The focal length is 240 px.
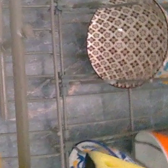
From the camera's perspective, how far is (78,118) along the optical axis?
1.207ft

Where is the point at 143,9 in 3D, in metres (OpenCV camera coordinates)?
(0.071, -0.090, 0.301)

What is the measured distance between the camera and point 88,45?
345mm

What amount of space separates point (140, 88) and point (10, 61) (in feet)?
0.75

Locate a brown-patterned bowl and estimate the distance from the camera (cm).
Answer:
(129,39), 32.3 cm

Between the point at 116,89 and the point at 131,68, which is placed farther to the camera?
the point at 116,89

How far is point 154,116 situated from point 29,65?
0.781 ft

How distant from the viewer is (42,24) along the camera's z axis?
34.5 cm

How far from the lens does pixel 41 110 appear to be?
0.34 meters

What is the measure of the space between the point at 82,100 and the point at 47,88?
5.9 centimetres

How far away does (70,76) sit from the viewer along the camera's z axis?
1.194 ft

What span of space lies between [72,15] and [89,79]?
0.339 feet

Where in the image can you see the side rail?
(20, 112)

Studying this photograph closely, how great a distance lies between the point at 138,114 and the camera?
42.3 centimetres

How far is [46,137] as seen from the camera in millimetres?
343

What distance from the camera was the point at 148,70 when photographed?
0.972 feet

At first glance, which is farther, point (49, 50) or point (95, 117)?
point (95, 117)

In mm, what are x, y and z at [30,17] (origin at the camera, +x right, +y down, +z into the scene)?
(-78, -97, 336)

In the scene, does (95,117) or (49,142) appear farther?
(95,117)
